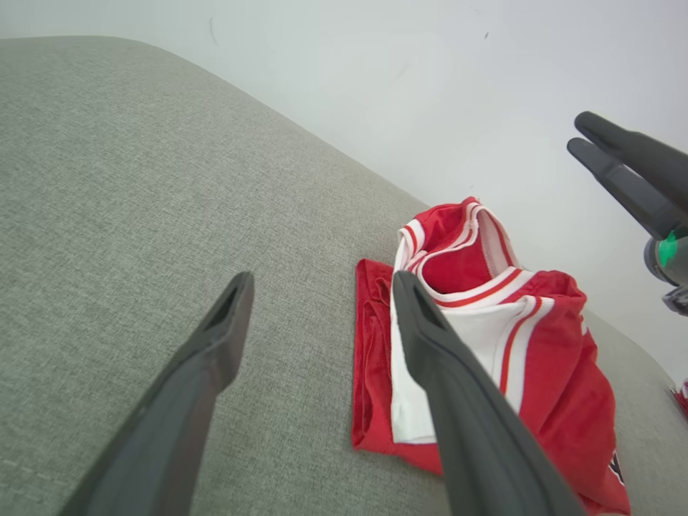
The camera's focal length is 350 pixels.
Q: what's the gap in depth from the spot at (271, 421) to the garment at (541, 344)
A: Looks like 43 mm.
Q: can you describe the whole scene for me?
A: a crumpled red and white piece of clothing sits on a plain grey surface with a pale wall behind it. two dark gripper fingers reach in from the bottom, and another dark gripper-like thing with a bit of green pokes in from the right. a scrap of something red also shows at the right edge.
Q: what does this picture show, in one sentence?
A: it shows a robot gripper's open fingers in front of a bunched-up red and white garment on a grey surface.
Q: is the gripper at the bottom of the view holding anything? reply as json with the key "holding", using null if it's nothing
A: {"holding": null}
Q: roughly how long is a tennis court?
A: about 23.8 metres (78 feet)
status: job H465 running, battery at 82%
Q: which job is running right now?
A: job H465
